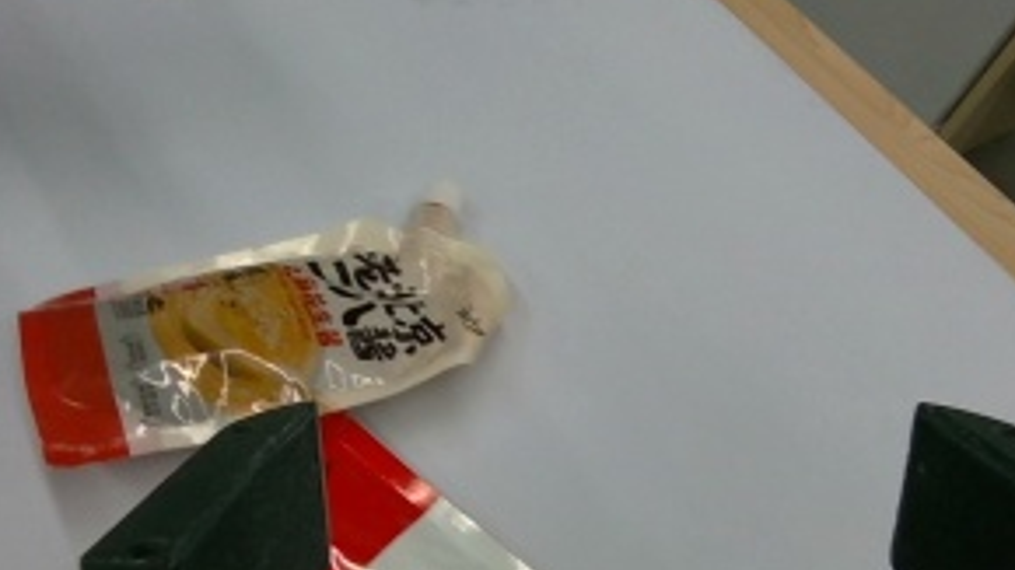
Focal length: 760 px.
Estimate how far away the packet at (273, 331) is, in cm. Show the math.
Physical size ≈ 16.3 cm
Edges: (32, 401), (499, 266)
Apparent size = √((499 - 32)² + (401 - 266)²) = 486 px
Distance from the camera = focal length × physical size / apparent size = 760 × 16.3 / 486 = 25.5 cm
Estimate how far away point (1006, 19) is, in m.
1.225
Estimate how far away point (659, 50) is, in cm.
42.7
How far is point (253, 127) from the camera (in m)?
0.332
